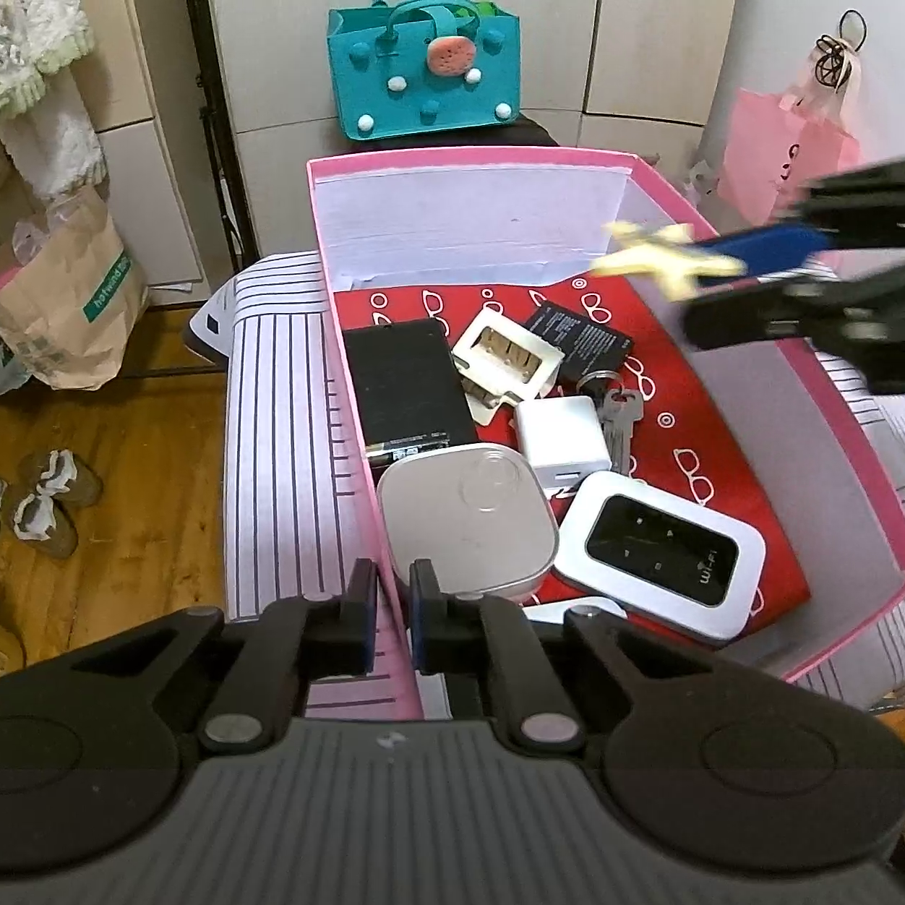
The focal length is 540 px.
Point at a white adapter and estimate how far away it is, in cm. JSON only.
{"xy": [508, 358], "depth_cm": 28.6}
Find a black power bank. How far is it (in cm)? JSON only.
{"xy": [407, 391], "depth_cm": 27.3}
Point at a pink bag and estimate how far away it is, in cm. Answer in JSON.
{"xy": [794, 160], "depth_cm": 66.5}
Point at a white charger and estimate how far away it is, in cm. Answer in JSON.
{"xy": [562, 445], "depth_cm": 25.4}
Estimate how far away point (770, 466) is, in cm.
22.4
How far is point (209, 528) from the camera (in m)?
1.000
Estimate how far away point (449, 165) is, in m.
0.278
